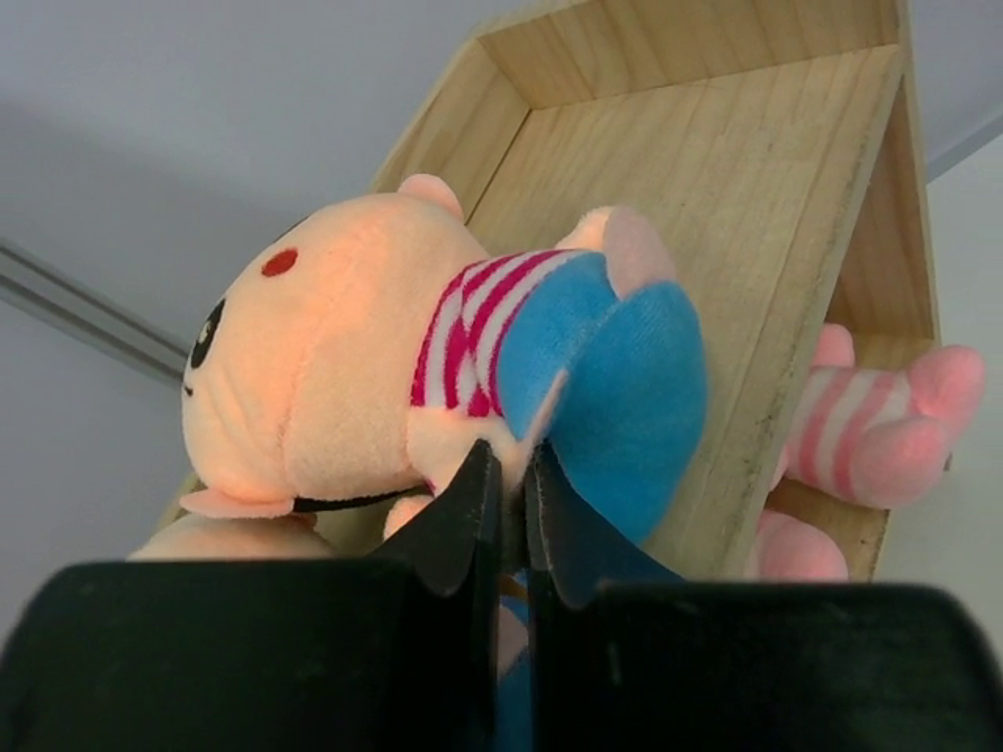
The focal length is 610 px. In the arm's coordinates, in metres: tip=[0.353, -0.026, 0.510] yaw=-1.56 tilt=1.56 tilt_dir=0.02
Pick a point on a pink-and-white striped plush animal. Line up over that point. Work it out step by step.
Pink-and-white striped plush animal: pixel (872, 439)
Where the gripper would land: (513, 455)
Offset right in the image ≈ 0.078 m
Offset up in the image ≈ 0.083 m
Image right, in the arm's axes = (cos(yaw), sin(yaw)) = (cos(-1.56), sin(-1.56)) = (0.011, -1.000)
Image up, in the arm's axes = (-sin(yaw), cos(yaw)) = (1.000, 0.011)
Move = offset right × image right + offset up × image up = 0.078 × (0.011, -1.000) + 0.083 × (1.000, 0.011) = (0.084, -0.077) m
New position = tip + move = (0.353, -0.026) + (0.084, -0.077) = (0.437, -0.103) m
Distance to move = √(0.084² + (-0.077)²) = 0.114 m
Lined up before the move (within 0.02 m)? 0.114 ≥ 0.02, so no
